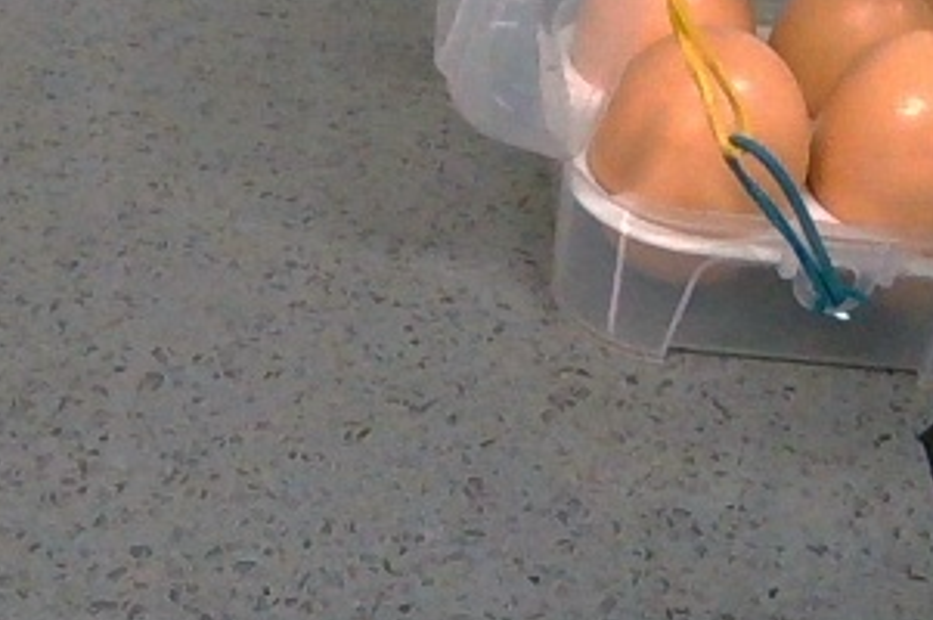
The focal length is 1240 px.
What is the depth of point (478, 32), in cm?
22.9
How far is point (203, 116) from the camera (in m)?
0.320
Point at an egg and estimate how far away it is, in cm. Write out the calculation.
Pixel: (891, 172)
Edges: (922, 32), (922, 234)
Apparent size = 234 - 32 = 202 px
Actual size ~ 4.0 cm
Depth = focal length * actual size / apparent size = 1240 * 4.0 / 202 = 24.6 cm
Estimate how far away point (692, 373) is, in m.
0.246
